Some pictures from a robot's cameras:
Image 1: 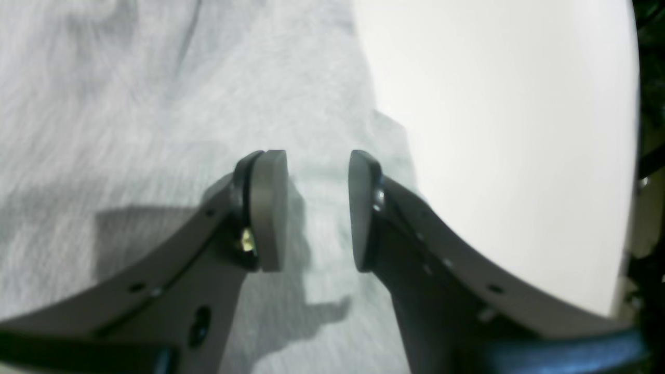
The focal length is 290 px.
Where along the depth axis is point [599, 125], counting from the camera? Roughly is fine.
The depth is 33 cm.
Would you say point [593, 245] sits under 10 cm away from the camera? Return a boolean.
false
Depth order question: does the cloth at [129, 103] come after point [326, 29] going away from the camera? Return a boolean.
false
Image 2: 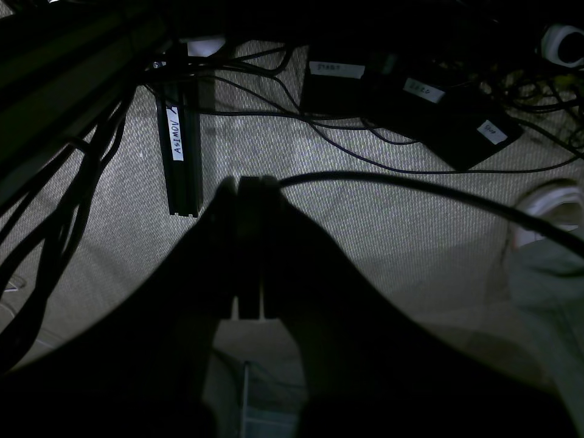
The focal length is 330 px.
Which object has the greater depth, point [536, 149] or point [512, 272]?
It would be point [512, 272].
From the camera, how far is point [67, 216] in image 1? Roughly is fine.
The camera is 12 cm from point [67, 216] in image 1.
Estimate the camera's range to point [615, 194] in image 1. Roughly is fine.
The camera is 35 cm from point [615, 194] in image 1.
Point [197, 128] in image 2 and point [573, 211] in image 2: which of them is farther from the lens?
Point [573, 211] in image 2 is deeper.
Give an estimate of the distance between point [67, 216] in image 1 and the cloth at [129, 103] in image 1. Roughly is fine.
Roughly 6 cm.
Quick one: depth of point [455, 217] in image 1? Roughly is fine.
Point [455, 217] in image 1 sits about 23 cm away.
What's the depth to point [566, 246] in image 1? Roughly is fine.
Looks like 31 cm.
